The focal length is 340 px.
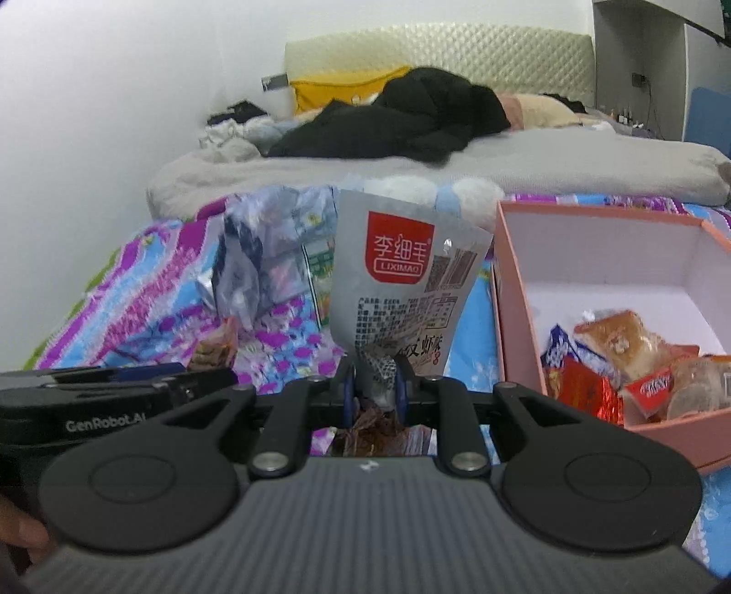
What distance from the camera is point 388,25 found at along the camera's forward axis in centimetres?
151.3

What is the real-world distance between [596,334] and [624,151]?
0.674m

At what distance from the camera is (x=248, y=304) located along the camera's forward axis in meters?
0.371

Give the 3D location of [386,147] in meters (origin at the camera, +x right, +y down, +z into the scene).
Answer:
(0.037, -0.321, 0.757)

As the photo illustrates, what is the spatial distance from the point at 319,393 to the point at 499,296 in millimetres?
311

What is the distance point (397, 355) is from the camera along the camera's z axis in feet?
0.401

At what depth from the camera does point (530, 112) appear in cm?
98.6

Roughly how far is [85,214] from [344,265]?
4.728 feet

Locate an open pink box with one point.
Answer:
(516, 292)

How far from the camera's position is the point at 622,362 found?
0.895 feet

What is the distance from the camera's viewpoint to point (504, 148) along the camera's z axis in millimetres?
767

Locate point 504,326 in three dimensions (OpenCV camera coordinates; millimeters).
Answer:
(130, 42, 310)

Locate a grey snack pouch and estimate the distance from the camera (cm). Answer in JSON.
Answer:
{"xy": [402, 292], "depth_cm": 11.2}

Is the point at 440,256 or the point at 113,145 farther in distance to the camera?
the point at 113,145

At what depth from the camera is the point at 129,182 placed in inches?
47.03

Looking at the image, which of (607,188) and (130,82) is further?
(130,82)

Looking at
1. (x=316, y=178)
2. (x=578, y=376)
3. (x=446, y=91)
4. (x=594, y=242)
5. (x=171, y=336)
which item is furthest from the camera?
(x=446, y=91)

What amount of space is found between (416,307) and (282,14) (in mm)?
2221

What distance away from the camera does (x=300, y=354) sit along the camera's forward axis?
38.2 centimetres
